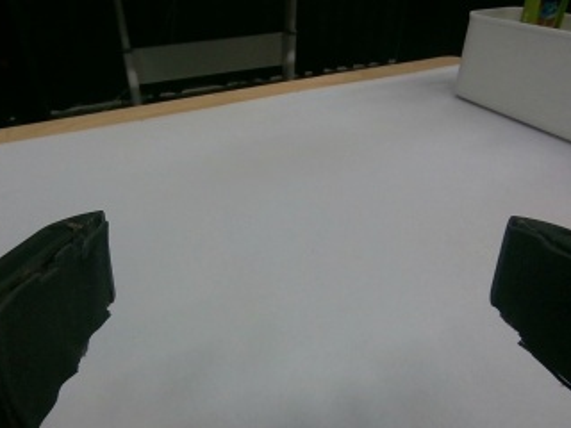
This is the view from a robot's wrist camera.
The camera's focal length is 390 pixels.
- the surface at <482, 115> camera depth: 17.8 inches.
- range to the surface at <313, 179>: 12.9 inches.
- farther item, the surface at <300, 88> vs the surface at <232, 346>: The surface at <300, 88>.
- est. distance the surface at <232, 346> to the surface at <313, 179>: 6.7 inches.
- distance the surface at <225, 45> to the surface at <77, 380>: 70.7 inches.
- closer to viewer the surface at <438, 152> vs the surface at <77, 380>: The surface at <77, 380>.
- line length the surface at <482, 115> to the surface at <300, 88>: 9.7 inches.
